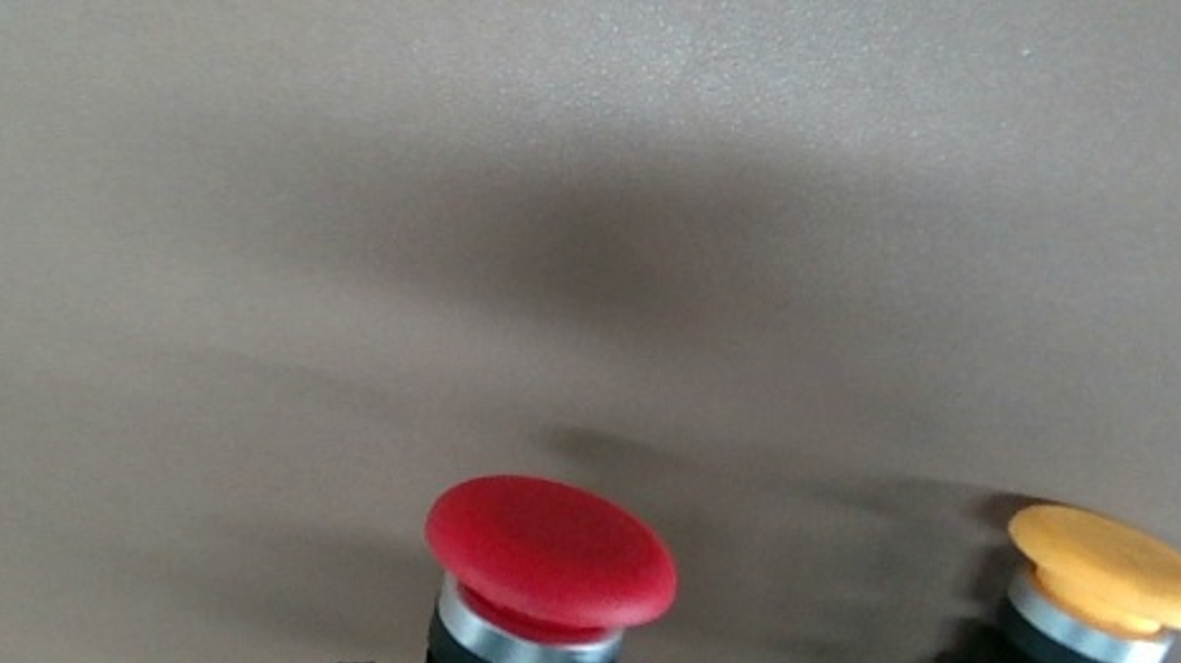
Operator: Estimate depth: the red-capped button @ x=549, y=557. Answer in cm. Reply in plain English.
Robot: In this image, the depth of the red-capped button @ x=549, y=557 is roughly 15.6 cm.
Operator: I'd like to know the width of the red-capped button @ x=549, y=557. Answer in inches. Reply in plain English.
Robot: Measured across, the red-capped button @ x=549, y=557 comes to 1.7 in.
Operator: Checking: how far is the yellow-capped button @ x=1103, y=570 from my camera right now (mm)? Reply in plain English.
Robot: The camera sees the yellow-capped button @ x=1103, y=570 at a depth of 179 mm.
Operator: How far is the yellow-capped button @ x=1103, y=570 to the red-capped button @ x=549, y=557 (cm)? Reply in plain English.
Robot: The distance of the yellow-capped button @ x=1103, y=570 from the red-capped button @ x=549, y=557 is about 10.4 cm.
